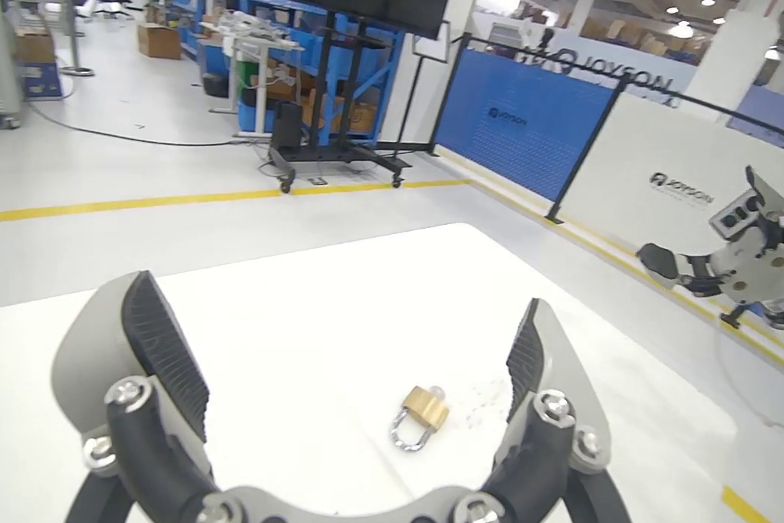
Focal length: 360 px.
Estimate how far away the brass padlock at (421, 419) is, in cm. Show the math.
Physical size ≈ 4.3 cm
Edge pixels: (402, 406), (437, 430)
Size in the image = sqrt((437 - 402)^2 + (430 - 406)^2) = 42 px
Distance = focal length * physical size / size in the image = 360 * 4.3 / 42 = 36.9 cm
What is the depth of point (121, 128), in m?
2.505
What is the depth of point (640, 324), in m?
2.072
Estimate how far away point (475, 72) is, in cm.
339.5
